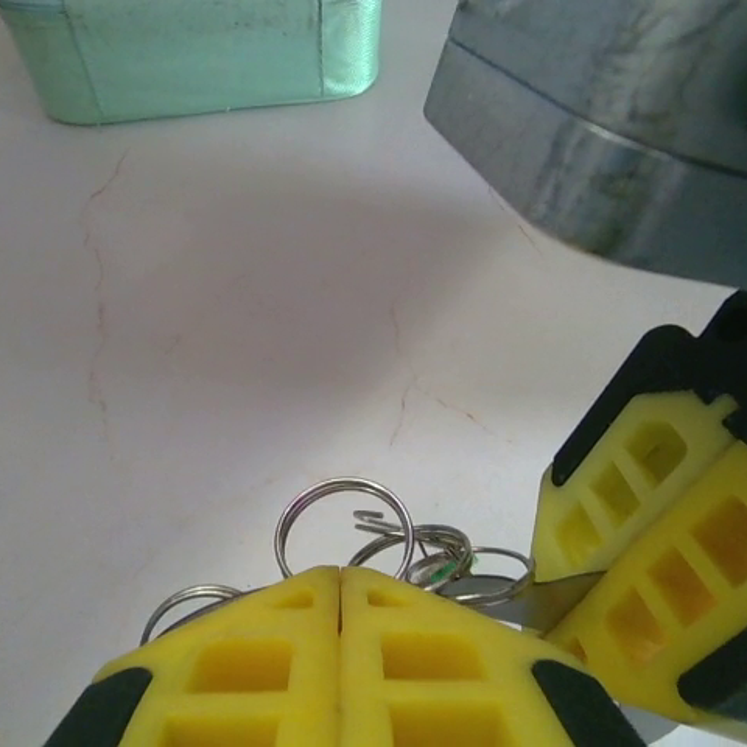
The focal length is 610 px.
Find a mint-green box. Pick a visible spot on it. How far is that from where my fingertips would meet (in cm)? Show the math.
Where the fingertips would meet: at (342, 600), depth: about 9.4 cm
Mint-green box: at (108, 61), depth: about 39.3 cm
Forward = object depth - fingertip depth = 39.3 - 9.4 = 29.9 cm
Right of the fingertips: about -14.7 cm
Down from the fingertips: about -23.6 cm
Straight-line distance = sqrt(forward^2 + right^2 + down^2) = sqrt(29.9^2 + (-14.7)^2 + (-23.6)^2) = 40.8 cm
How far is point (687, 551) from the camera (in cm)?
9.2
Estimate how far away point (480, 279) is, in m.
0.359
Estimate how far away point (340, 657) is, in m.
0.067
